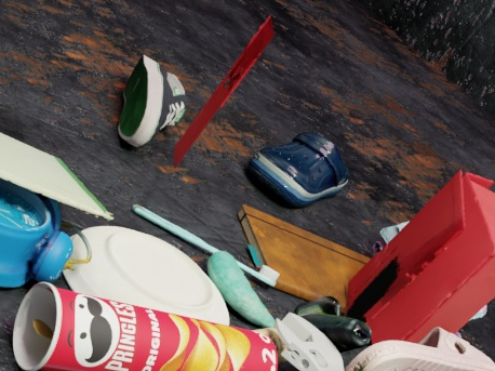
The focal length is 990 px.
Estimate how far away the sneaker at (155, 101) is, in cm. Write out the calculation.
Opposite edges: (169, 72), (132, 146)
Real size parallel to the image plane ~ 10.8 cm
Size in pixels = sqrt((169 - 132)**2 + (146 - 72)**2) = 83 px
Depth = focal length * real size / size in pixels = 990 * 10.8 / 83 = 128.8 cm
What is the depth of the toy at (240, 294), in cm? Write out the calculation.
Opposite edges: (214, 252), (264, 328)
Real size parallel to the image plane ~ 9.7 cm
Size in pixels = sqrt((264 - 214)**2 + (328 - 252)**2) = 91 px
Depth = focal length * real size / size in pixels = 990 * 9.7 / 91 = 105.5 cm
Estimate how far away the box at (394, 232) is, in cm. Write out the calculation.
Opposite edges: (379, 229), (487, 307)
Real size parallel to the image plane ~ 18.0 cm
Size in pixels = sqrt((487 - 379)**2 + (307 - 229)**2) = 133 px
Depth = focal length * real size / size in pixels = 990 * 18.0 / 133 = 134.0 cm
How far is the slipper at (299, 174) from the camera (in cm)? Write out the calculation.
Opposite edges: (259, 180), (337, 149)
Real size parallel to the image plane ~ 12.3 cm
Size in pixels = sqrt((337 - 259)**2 + (180 - 149)**2) = 84 px
Depth = focal length * real size / size in pixels = 990 * 12.3 / 84 = 145.0 cm
